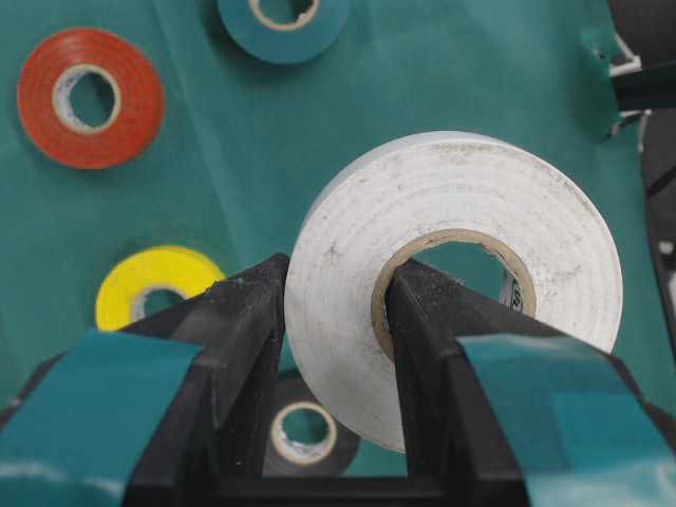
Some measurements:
(1) How far does the camera sit from the black roll? [m] No need to be exact. Answer "unknown" if you can't see it.
Solution: 0.40 m
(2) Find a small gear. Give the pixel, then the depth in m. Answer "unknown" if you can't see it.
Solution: unknown
(3) is there a white tape roll here
Yes or no?
Solution: yes
(4) Point to a yellow roll. Answer "unknown" if you can't see it.
Solution: (138, 285)
